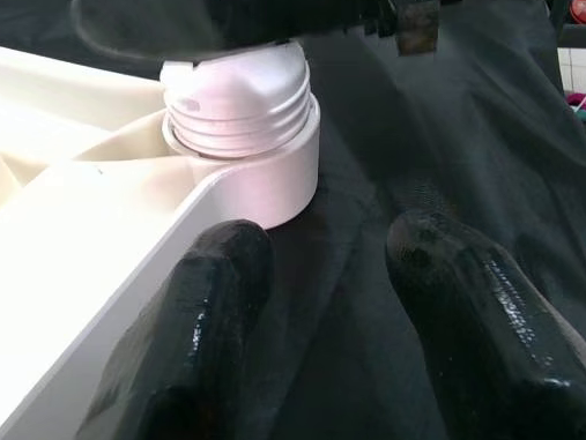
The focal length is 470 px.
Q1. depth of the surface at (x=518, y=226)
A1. 18.2 cm.

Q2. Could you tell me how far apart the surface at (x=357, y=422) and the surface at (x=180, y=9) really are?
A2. 11.3 cm.

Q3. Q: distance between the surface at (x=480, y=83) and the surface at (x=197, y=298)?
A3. 22.2 cm.

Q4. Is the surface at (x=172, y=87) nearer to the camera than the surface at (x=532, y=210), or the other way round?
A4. The surface at (x=172, y=87).

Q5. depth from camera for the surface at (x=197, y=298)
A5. 6.8 cm.

